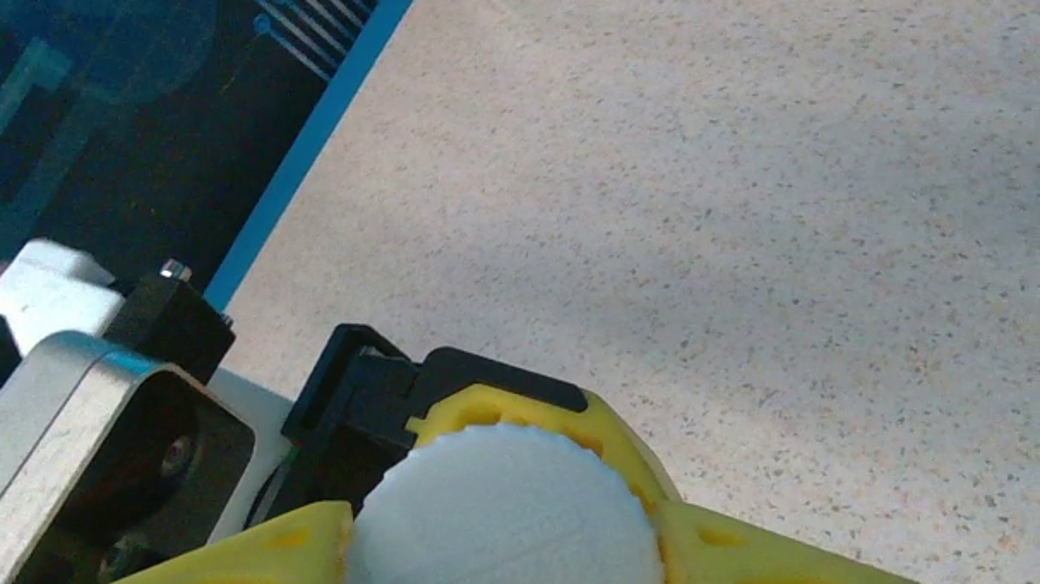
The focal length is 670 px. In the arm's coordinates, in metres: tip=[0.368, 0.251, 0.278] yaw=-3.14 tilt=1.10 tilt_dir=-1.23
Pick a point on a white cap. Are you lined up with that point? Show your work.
White cap: pixel (504, 567)
Going straight down, the gripper lands at: (504, 540)
Offset right in the picture ≈ 0.009 m
Offset up in the picture ≈ -0.006 m
Picture right, in the arm's axes = (cos(yaw), sin(yaw)) = (cos(-3.14), sin(-3.14)) = (-1.000, -0.002)
Picture up, in the arm's axes = (-sin(yaw), cos(yaw)) = (0.002, -1.000)
Move = offset right × picture right + offset up × picture up = 0.009 × (-1.000, -0.002) + (-0.006) × (0.002, -1.000) = (-0.009, 0.006) m
New position = tip + move = (0.368, 0.251) + (-0.009, 0.006) = (0.359, 0.257) m
Length of the move = √((-0.009)² + 0.006²) = 0.011 m
Lined up (within 0.02 m)? 0.011 < 0.02, so yes
